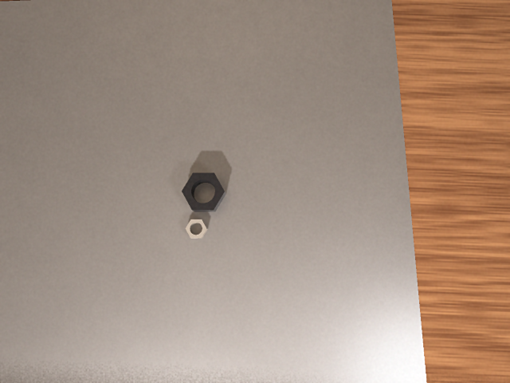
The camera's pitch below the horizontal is 82 deg.
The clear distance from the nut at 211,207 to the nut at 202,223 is 0.6 cm.
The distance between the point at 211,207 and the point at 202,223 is 1.4 cm.
